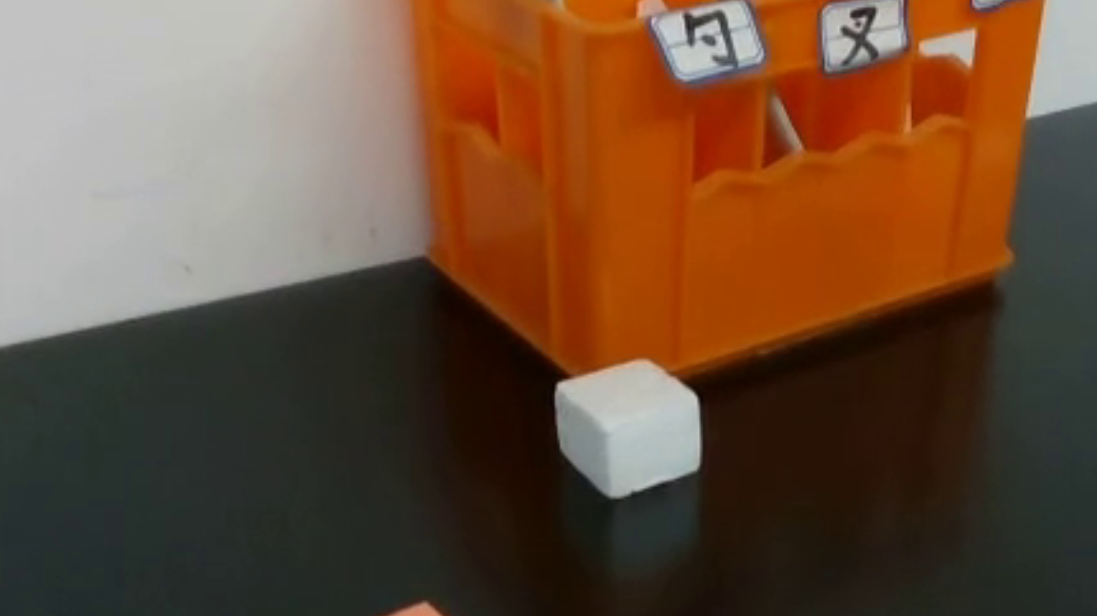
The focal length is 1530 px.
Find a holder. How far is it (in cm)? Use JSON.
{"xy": [797, 238], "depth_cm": 55.6}
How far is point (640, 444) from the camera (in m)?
0.493
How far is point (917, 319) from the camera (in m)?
0.597
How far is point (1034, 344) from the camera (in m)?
0.578
